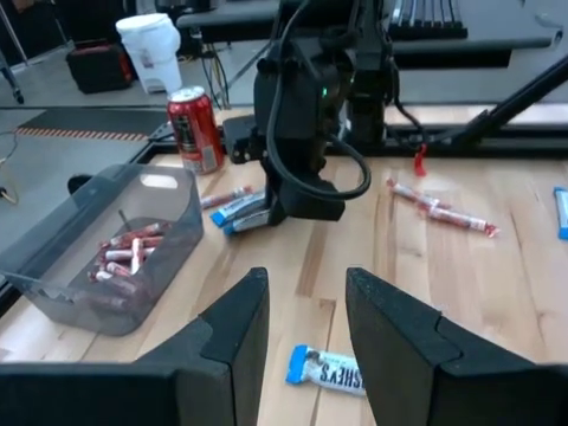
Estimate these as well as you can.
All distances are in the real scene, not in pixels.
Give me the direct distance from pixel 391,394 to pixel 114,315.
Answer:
About 13.3 inches apart.
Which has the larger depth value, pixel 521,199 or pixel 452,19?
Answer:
The more distant is pixel 452,19.
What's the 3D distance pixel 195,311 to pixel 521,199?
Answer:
roughly 15.9 inches
